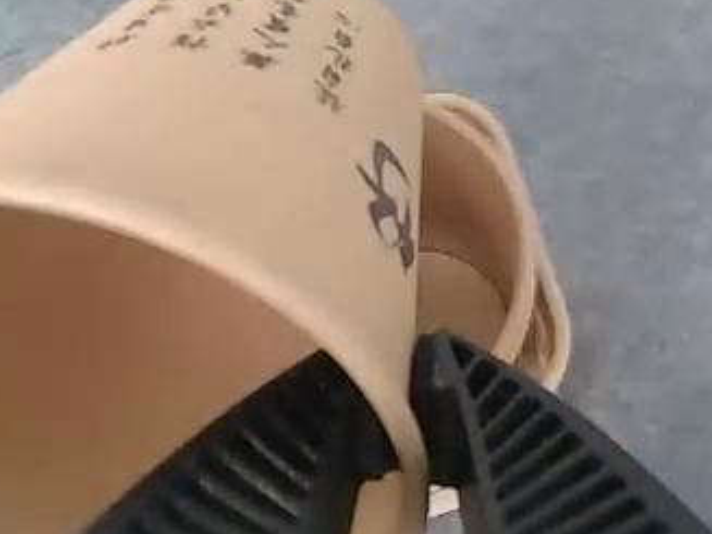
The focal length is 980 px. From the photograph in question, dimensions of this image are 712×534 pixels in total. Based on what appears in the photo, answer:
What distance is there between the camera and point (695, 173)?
0.37 metres

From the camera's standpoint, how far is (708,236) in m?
0.36

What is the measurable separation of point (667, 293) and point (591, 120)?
7.9 centimetres

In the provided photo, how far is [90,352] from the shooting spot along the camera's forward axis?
0.18 metres

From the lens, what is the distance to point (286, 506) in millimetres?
103

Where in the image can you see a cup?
(190, 107)

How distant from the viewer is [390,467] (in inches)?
4.95

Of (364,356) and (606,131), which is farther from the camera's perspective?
(606,131)

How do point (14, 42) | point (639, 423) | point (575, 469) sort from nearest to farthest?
1. point (575, 469)
2. point (639, 423)
3. point (14, 42)

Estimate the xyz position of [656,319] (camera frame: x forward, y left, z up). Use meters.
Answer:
(0.360, -0.112, -0.020)

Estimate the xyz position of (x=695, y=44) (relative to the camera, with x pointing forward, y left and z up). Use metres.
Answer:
(0.392, -0.141, 0.093)

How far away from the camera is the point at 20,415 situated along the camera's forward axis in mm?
166

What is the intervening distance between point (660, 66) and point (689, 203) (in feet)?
0.21

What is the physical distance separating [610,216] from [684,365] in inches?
2.54

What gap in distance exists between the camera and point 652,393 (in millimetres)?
352

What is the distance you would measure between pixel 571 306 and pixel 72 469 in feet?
0.79

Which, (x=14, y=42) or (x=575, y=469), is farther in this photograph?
(x=14, y=42)

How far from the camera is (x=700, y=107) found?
15.06 inches
